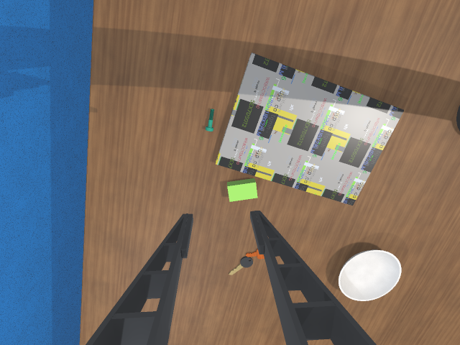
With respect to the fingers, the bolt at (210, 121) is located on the left.
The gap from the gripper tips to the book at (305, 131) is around 0.268 m.
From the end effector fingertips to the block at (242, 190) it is 0.251 m.
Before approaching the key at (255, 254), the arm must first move 0.061 m to the right and 0.217 m down.
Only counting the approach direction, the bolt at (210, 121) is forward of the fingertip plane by 0.242 m.
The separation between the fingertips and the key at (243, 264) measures 0.344 m.
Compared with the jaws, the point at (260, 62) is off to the right.
